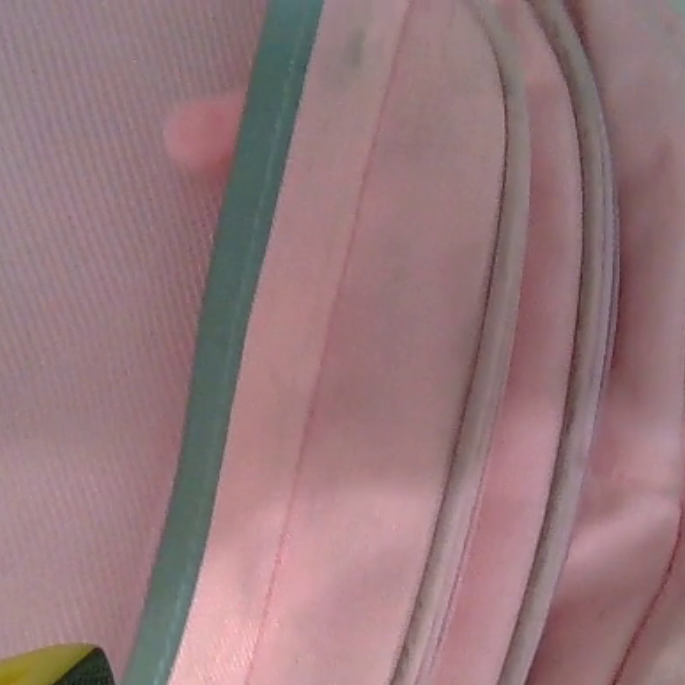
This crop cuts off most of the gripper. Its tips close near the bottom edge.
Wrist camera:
- The gripper should point straight at the backpack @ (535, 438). How far must it move in each in-plane direction? [cm]
- right: 2.6 cm and up: 0.4 cm
- Measured only along the gripper's pointing direction, how far away from the fingertips is the backpack? [cm]
- around 6.5 cm
- What's the lateral misalignment of the green trim strip relative to the jaws? [cm]
- left: 4.2 cm
- how far forward along the gripper's pointing direction is the green trim strip relative to the finger tips
[cm]
- around 3.4 cm
